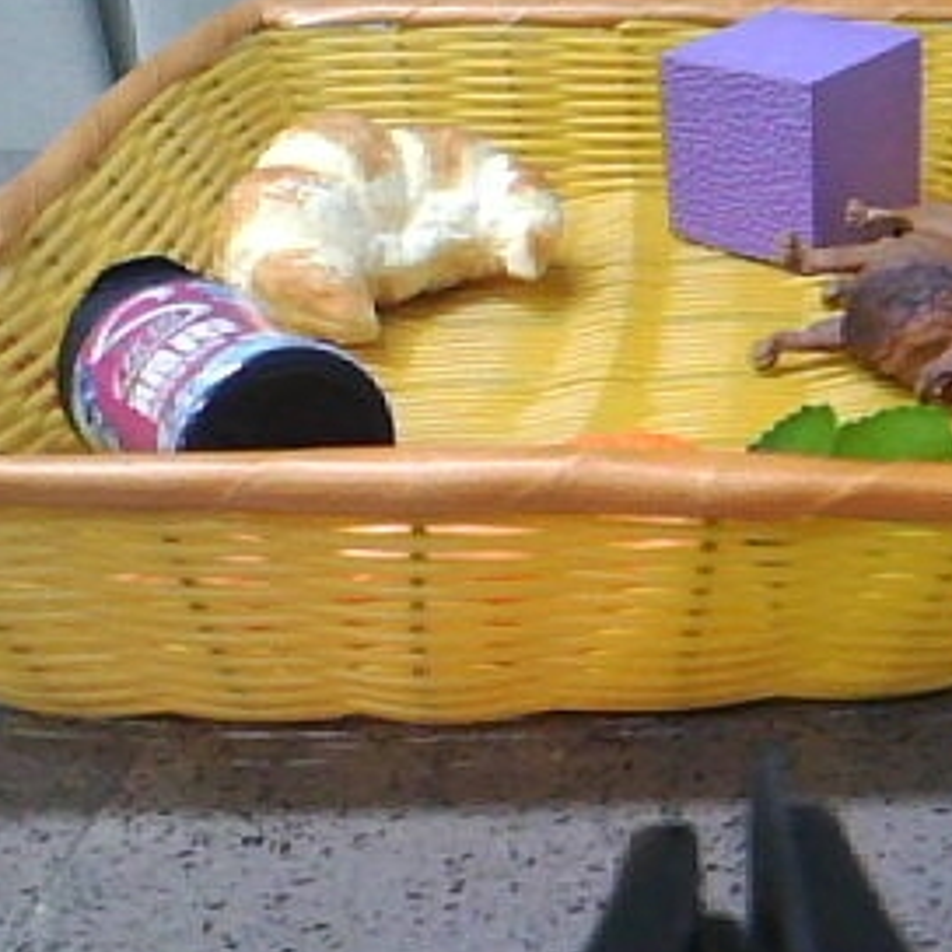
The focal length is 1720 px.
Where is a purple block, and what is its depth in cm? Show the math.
Position in the image: (792, 113)
Edge pixels: (666, 134), (918, 134)
Span in the image = 918 - 666 = 252 px
True span ≈ 7.9 cm
Depth = focal length * true span / span in the image = 1720 * 7.9 / 252 = 53.9 cm
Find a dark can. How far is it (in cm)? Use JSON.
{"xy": [169, 362], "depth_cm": 35.3}
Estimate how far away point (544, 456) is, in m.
0.257
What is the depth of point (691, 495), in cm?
25.5
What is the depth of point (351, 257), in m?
0.479
